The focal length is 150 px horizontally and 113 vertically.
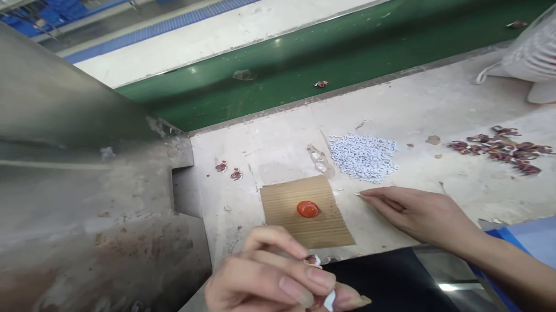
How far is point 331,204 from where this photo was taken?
11.35 inches

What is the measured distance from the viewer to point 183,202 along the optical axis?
0.308m

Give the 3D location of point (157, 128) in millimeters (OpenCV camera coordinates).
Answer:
(-237, -72, 256)

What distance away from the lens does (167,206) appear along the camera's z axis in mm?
206

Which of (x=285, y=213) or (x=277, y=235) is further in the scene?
(x=285, y=213)

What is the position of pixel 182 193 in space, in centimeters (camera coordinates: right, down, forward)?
(-22.5, 11.9, 31.6)

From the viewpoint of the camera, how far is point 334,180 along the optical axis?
30.9 cm

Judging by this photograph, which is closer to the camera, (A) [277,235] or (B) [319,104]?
(A) [277,235]

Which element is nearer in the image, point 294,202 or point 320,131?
point 294,202

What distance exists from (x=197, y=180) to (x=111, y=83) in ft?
2.484

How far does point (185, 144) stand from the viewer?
1.086ft

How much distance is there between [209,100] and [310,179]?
418mm

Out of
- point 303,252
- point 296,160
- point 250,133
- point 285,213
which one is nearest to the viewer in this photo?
point 303,252

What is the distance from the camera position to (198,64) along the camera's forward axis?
520 mm

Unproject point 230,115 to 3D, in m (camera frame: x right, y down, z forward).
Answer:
(-0.136, -0.152, 0.397)

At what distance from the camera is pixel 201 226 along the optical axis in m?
0.276

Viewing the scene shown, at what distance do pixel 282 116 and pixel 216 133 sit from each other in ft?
0.603

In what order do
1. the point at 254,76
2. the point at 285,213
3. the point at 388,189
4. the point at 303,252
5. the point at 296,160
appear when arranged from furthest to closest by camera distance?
the point at 254,76
the point at 296,160
the point at 285,213
the point at 388,189
the point at 303,252

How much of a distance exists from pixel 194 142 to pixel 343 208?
395mm

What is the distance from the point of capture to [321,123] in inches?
14.32

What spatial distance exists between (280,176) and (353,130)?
8.48 inches

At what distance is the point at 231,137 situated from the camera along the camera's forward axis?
14.30 inches

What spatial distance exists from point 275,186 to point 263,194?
0.034 m
